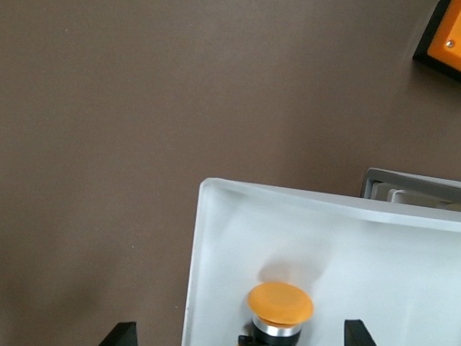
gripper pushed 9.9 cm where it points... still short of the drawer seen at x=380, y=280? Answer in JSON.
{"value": false}
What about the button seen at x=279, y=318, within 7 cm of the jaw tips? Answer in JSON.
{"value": true}
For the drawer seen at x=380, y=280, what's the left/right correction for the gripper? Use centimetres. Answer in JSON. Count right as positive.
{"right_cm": 8.5}
